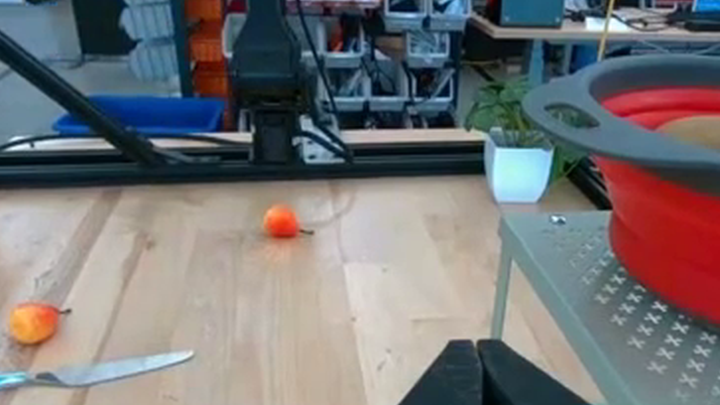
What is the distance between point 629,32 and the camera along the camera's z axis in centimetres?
252.2

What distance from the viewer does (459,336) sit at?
0.507 m

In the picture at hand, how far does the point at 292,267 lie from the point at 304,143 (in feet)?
0.873

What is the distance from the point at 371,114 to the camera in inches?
102.63

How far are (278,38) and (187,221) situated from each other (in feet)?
0.729

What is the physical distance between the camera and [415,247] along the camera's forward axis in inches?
25.60

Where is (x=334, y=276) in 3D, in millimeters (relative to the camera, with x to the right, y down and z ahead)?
(-23, 70, 595)

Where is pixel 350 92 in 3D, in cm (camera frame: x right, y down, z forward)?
(-3.3, -42.8, 259.5)

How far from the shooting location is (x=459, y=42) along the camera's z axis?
2.557 meters

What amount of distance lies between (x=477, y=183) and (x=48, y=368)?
0.519m

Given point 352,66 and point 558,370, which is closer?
point 558,370

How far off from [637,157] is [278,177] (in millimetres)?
631

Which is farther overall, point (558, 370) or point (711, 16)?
point (711, 16)

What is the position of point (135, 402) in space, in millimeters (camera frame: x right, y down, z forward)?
(-152, 137, 439)

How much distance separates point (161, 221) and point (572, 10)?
2422mm

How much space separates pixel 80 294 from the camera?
0.567 metres

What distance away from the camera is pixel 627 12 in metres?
2.925

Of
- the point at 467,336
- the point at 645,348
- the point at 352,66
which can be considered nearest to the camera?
the point at 645,348

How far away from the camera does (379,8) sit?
2.458 meters

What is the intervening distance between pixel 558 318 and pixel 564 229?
7.6 centimetres

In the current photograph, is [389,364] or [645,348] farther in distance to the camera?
[389,364]

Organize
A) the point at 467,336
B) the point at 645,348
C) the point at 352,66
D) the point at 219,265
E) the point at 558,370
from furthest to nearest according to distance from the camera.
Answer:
the point at 352,66, the point at 219,265, the point at 467,336, the point at 558,370, the point at 645,348

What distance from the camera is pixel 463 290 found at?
57.2 centimetres
